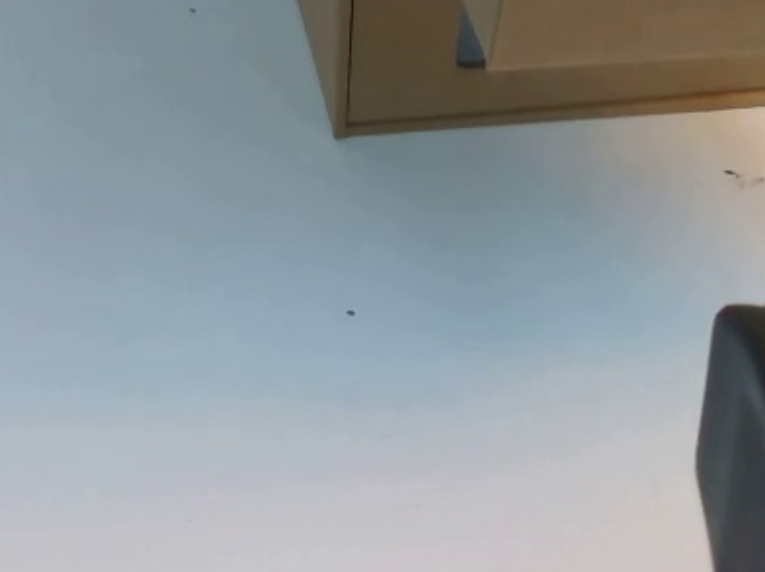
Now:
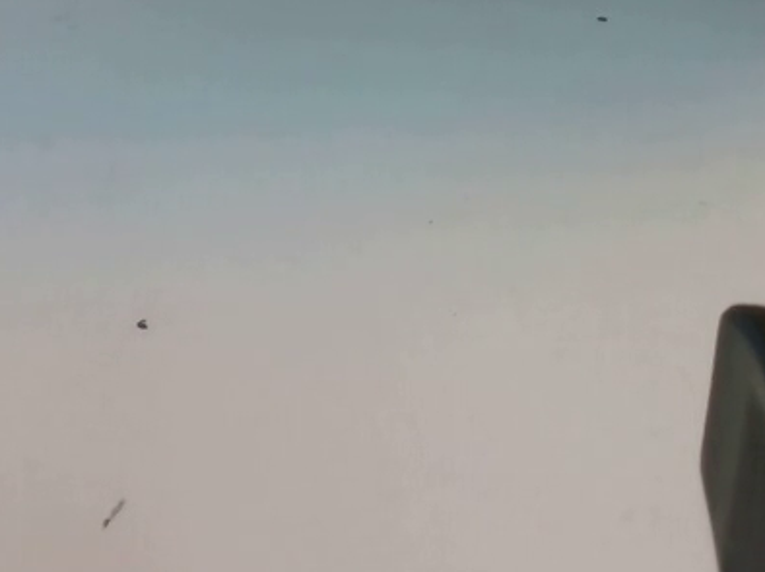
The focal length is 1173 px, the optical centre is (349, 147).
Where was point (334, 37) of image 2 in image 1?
[120, 316]
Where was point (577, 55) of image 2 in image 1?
[328, 343]
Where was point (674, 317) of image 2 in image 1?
out of view
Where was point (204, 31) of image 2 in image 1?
[0, 305]
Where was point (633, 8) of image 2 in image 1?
[378, 298]
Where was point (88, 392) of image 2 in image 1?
out of view
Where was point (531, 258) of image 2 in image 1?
[273, 552]
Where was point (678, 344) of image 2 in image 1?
out of view
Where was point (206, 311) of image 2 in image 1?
out of view
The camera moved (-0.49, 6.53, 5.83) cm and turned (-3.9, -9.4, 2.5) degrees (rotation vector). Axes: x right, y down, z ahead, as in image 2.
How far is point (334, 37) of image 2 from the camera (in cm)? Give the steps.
In image 1: (120, 316)
Lens distortion: small
Without the rotation = (120, 316) rotated by (3.9, 9.4, -2.5) degrees = (322, 238)
Disparity in y = 238 - 37 = 201 px
Pixels from centre = 238 - 147 = 91 px
Depth = (focal length * move down - pixels from centre * move ahead) / disparity = (1173 * 6.53 - 91 * 5.83) / 201 = (7659.69 - 530.53) / 201 = 7129.16 / 201 = 35.5 cm
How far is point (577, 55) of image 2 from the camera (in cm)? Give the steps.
In image 1: (328, 343)
Lens distortion: small
Without the rotation = (328, 343) rotated by (3.9, 9.4, -2.5) degrees = (528, 260)
Disparity in y = 260 - 55 = 205 px
Pixels from centre = 260 - 147 = 113 px
Depth = (focal length * move down - pixels from centre * move ahead) / disparity = (1173 * 6.53 - 113 * 5.83) / 205 = (7659.69 - 658.79) / 205 = 7000.9 / 205 = 34.2 cm
